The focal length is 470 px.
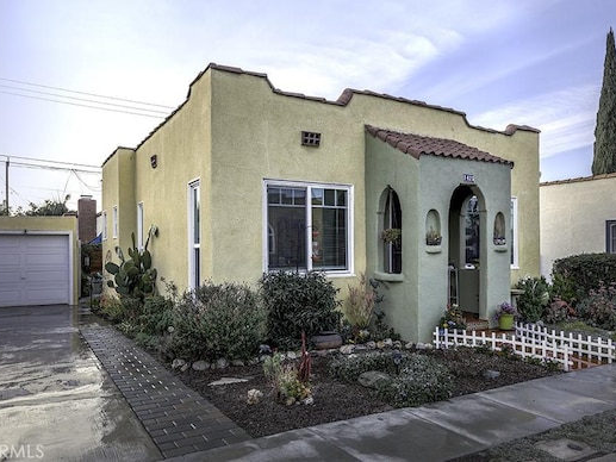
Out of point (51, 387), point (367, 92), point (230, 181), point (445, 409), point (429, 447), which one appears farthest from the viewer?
point (367, 92)

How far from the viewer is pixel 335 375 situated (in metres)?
6.20

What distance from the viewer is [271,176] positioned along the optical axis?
27.4ft

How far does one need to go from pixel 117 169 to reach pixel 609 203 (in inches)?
582

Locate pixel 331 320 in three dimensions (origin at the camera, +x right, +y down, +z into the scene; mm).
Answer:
(410, 1550, 8032)

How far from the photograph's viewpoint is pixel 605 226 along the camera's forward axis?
560 inches

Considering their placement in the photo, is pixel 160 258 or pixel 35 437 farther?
pixel 160 258

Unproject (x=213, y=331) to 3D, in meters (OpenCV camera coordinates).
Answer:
(-1.37, 1.46, 6.78)

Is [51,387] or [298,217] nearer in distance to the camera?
[51,387]

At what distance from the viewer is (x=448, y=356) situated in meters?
7.07

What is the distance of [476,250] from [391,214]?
2.50m

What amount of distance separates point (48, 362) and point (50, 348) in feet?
4.31

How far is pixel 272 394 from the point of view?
17.6 feet

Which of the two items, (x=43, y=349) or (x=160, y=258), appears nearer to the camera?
(x=43, y=349)

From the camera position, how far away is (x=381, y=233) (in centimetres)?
896

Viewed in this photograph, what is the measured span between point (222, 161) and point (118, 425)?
4.58 meters

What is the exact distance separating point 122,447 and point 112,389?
1.95 meters

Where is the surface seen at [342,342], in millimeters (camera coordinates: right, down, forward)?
(599, 1931, 8080)

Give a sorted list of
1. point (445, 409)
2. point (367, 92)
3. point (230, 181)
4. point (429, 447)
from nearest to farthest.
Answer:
point (429, 447) → point (445, 409) → point (230, 181) → point (367, 92)

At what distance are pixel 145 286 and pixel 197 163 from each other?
13.4 feet

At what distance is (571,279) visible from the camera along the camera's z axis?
1121 centimetres

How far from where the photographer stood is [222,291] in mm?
7373

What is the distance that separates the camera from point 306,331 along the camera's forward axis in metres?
7.72
